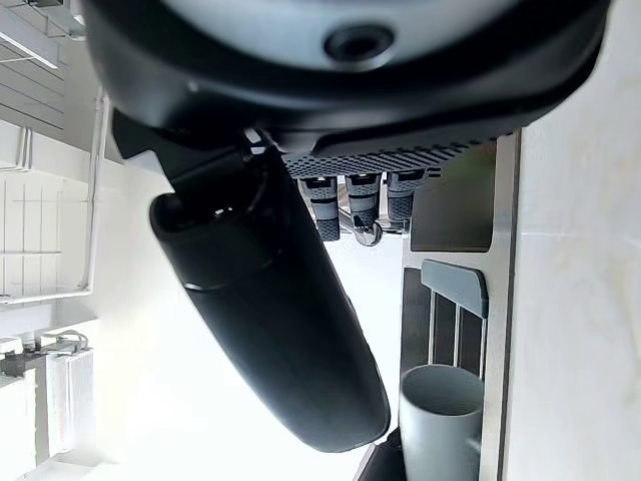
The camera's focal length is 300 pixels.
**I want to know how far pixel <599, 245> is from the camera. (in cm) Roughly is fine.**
11 cm.

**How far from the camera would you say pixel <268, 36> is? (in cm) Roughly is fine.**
4 cm.

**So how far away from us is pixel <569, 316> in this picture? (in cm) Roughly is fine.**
13 cm.

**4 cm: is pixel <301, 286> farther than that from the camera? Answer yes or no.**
Yes.

